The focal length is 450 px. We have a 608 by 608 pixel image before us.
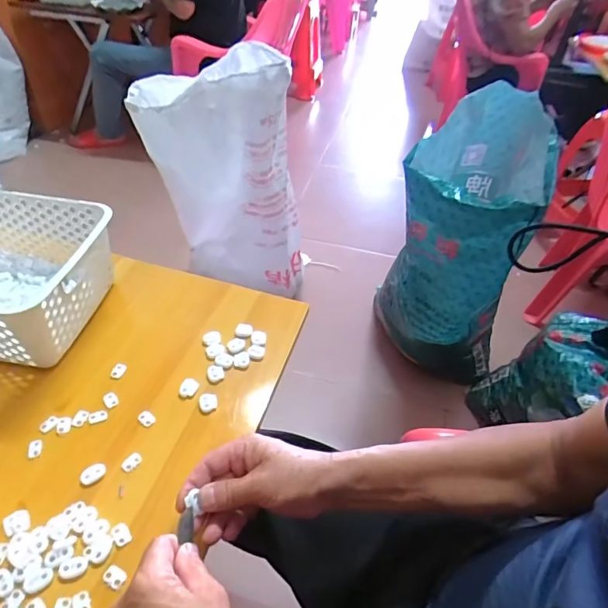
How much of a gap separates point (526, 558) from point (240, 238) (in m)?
0.907

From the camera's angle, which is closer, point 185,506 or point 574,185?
point 185,506

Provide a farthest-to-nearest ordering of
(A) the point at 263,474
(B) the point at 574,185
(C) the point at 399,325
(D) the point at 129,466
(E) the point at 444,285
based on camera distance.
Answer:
(B) the point at 574,185
(C) the point at 399,325
(E) the point at 444,285
(D) the point at 129,466
(A) the point at 263,474

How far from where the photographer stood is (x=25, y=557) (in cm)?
38.6

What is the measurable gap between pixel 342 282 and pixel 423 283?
1.919 feet

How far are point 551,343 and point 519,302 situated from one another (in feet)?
3.505

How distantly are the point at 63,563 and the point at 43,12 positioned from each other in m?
1.920

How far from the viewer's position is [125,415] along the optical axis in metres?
0.498

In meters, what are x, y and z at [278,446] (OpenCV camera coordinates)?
(-0.024, 0.131, 0.413)

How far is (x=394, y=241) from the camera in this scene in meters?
1.821

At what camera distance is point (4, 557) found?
0.387 metres

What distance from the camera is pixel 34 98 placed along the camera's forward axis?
1803mm

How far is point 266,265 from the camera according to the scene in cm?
116.8

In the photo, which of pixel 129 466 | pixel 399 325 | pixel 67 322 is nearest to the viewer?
pixel 129 466

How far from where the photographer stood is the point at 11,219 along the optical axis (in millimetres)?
620

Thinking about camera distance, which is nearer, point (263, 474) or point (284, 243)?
point (263, 474)

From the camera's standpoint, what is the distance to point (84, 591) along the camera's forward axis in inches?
14.68

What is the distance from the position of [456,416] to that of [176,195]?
0.948m

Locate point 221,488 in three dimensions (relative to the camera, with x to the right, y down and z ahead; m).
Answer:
(-0.073, 0.164, 0.396)

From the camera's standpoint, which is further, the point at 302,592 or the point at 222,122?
the point at 222,122

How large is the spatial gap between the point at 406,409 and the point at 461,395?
146 millimetres

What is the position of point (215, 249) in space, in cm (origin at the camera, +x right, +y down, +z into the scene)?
(-23.6, -14.5, 119.0)

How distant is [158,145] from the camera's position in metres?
1.052
